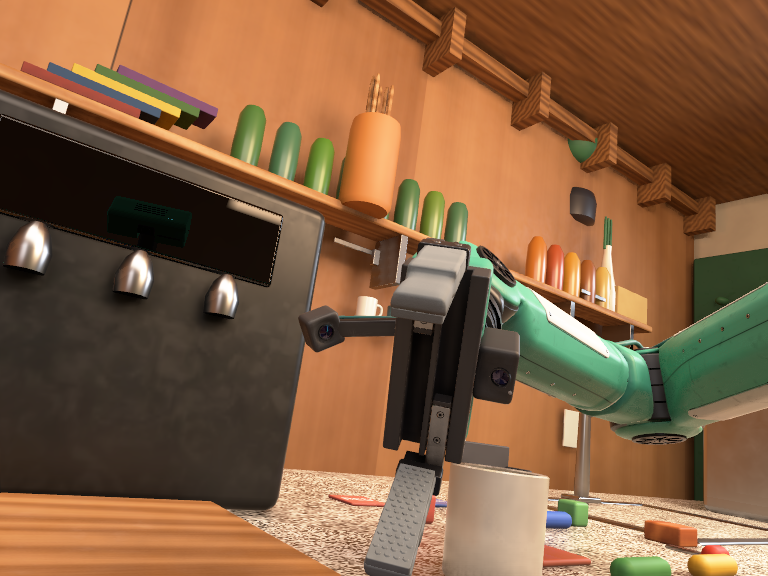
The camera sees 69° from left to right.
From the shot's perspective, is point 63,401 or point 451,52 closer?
point 63,401

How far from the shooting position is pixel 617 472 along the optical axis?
3040 mm

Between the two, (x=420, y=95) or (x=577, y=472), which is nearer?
(x=577, y=472)

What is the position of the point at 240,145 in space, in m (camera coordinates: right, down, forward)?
(-0.438, -0.435, 1.696)

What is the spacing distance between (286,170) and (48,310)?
4.175 feet

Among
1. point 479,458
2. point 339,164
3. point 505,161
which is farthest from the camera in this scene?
point 505,161

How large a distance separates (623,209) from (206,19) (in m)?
2.598

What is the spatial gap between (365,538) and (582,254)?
276.0cm

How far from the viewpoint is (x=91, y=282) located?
0.586m

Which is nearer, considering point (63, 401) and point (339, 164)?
point (63, 401)

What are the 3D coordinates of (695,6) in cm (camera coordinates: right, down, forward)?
(125.6, -113.5, 223.9)

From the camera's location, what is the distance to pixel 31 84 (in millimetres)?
1336

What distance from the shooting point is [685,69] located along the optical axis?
8.527 feet

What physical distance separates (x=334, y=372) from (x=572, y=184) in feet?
6.093

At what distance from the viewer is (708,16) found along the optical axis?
7.478 ft

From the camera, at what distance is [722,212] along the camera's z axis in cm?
381.7

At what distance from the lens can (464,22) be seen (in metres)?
2.439

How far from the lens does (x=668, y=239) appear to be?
3701 mm

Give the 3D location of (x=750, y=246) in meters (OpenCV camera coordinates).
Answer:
(2.389, -0.270, 3.618)

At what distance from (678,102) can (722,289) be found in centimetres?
140.6

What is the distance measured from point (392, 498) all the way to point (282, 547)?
0.201m

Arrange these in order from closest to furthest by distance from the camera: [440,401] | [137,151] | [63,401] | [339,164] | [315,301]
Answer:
[440,401], [63,401], [137,151], [315,301], [339,164]

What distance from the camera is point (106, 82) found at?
4.845 feet
